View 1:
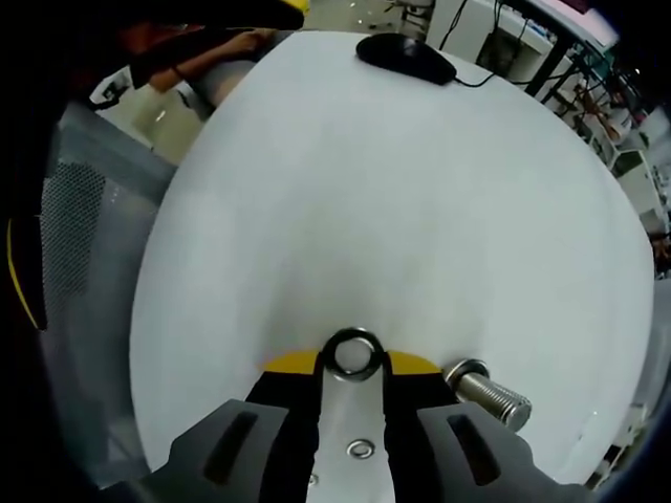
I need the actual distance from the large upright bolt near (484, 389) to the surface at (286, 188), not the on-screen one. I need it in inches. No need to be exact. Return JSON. {"value_in": 7}
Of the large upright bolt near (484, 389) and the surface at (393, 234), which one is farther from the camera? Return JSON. {"value": "surface at (393, 234)"}
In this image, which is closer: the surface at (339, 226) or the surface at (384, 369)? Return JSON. {"value": "surface at (384, 369)"}
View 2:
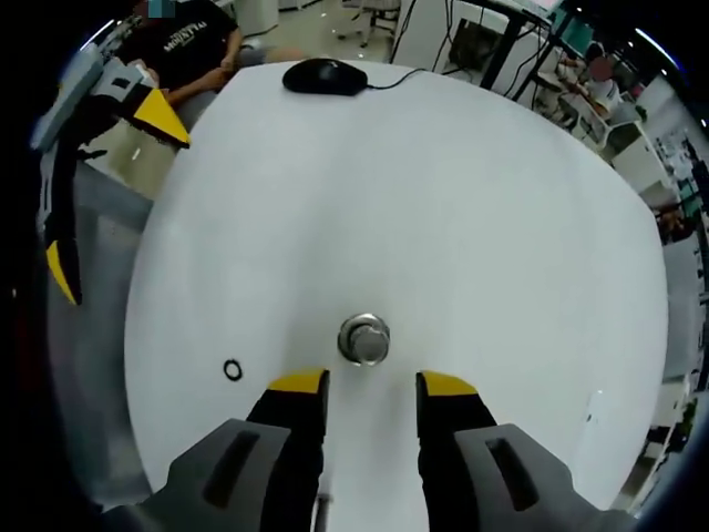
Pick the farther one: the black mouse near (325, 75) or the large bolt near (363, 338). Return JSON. {"value": "black mouse"}
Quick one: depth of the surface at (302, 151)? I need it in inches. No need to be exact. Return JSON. {"value_in": 8}
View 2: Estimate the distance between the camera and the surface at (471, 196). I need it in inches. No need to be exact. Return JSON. {"value_in": 8}
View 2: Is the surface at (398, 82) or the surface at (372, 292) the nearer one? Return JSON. {"value": "surface at (372, 292)"}
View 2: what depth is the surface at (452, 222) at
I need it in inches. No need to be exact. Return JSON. {"value_in": 8}
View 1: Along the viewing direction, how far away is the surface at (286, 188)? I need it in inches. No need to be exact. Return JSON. {"value_in": 6}
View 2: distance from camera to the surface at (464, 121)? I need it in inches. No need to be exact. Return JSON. {"value_in": 9}
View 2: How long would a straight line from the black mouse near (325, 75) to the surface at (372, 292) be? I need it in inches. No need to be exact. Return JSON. {"value_in": 10}
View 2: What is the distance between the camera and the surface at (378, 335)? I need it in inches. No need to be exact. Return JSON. {"value_in": 4}
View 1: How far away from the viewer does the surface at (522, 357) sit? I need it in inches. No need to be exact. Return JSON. {"value_in": 5}
